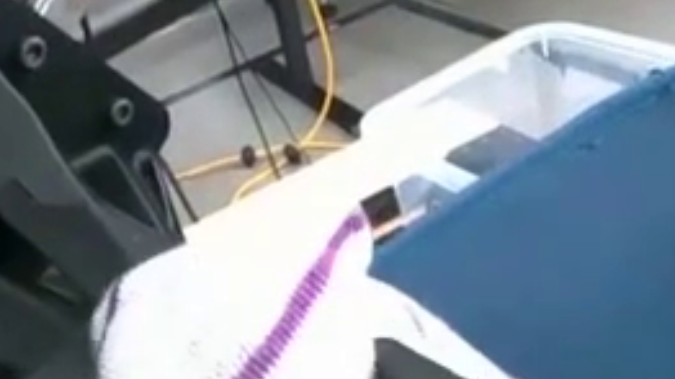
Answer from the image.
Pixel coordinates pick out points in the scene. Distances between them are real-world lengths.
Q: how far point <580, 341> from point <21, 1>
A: ~283 millimeters
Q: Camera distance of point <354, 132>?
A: ~2505 millimeters
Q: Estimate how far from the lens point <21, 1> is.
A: ~144 millimeters
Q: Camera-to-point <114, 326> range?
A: ~97 millimeters
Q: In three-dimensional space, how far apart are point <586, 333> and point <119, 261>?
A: ~276 millimeters
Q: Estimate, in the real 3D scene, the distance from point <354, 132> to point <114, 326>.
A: ~2416 millimeters
